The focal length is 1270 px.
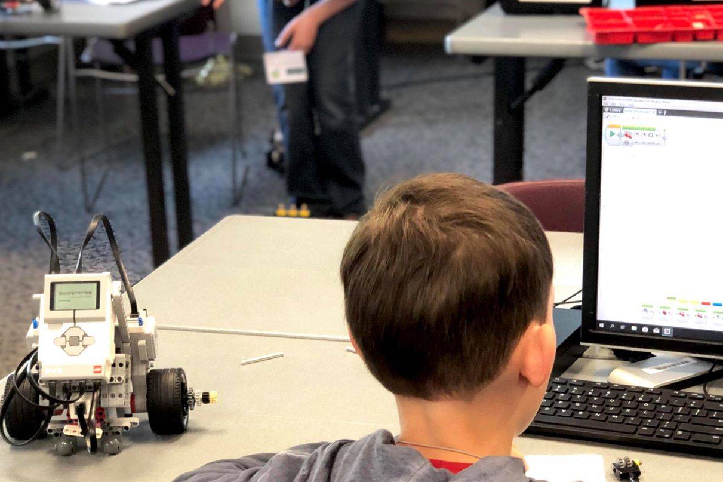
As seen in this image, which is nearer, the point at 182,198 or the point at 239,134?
the point at 182,198

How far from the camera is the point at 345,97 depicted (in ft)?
13.1

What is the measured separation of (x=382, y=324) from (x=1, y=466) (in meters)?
0.56

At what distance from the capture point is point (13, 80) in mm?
6057

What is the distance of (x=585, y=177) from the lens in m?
1.40

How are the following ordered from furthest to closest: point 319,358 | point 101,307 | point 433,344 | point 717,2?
point 717,2
point 319,358
point 101,307
point 433,344

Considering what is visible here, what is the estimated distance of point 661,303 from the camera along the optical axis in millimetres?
1406

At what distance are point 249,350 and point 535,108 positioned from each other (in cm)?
406

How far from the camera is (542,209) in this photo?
2.03m

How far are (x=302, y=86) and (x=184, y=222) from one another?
0.55 metres

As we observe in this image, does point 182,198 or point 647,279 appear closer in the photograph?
point 647,279

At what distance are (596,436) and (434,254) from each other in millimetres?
459

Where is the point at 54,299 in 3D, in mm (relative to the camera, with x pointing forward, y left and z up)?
(1287, 306, -59)

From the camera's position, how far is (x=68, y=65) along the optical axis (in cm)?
543

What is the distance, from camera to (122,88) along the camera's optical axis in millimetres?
5868

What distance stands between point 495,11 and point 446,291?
267 cm

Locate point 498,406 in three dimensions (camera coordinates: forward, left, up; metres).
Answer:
(0.97, -0.10, -0.13)

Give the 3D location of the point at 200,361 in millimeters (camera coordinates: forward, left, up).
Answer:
(1546, 194, -145)

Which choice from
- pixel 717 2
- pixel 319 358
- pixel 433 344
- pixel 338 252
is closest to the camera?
pixel 433 344

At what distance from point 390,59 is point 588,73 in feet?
3.31

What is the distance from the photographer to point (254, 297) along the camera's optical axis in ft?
5.75

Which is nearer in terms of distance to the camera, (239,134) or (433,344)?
(433,344)

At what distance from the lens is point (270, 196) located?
445cm
